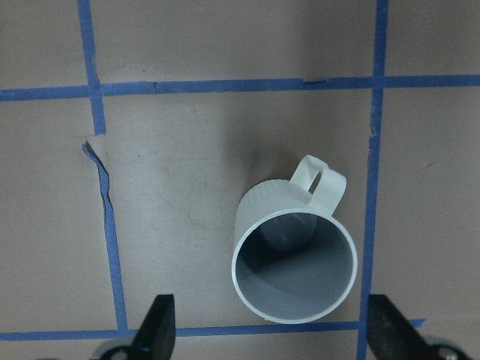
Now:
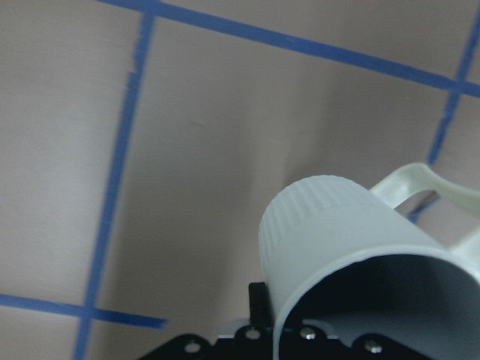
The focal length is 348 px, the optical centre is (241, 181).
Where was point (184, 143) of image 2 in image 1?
[420, 179]
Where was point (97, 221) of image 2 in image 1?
[361, 255]
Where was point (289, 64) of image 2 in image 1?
out of view
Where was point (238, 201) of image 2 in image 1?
[469, 212]
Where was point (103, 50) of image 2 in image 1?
[348, 126]
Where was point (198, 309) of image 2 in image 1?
[447, 304]
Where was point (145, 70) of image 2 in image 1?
[382, 132]
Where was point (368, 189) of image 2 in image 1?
out of view
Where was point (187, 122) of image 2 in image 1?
[420, 162]
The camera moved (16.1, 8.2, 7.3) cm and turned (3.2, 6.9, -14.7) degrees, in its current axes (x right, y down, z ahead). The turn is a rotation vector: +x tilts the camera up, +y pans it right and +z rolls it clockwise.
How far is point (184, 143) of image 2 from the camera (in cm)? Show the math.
Match in image 1: (420, 179)
Lens distortion: small
Corrected for the turn = (420, 179) rotated by (-3.2, -6.9, 14.7) degrees = (364, 236)
Disparity in x = 364 − 184 = 180 px
Pixels from centre = 364 − 241 = 123 px
Depth = (focal length × move right − pixels from centre × move ahead) ÷ disparity = (348 × 16.1 − 123 × 7.3) ÷ 180 = (5602.8 − 897.9) ÷ 180 = 4704.9 ÷ 180 = 26.1 cm
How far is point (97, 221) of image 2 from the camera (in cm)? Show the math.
Match in image 1: (361, 255)
Lens distortion: small
Corrected for the turn = (361, 255) rotated by (-3.2, -6.9, 14.7) degrees = (293, 295)
Disparity in x = 293 − 97 = 196 px
Pixels from centre = 293 − 241 = 52 px
Depth = (focal length × move right − pixels from centre × move ahead) ÷ disparity = (348 × 16.1 − 52 × 7.3) ÷ 196 = (5602.8 − 379.6) ÷ 196 = 5223.2 ÷ 196 = 26.6 cm
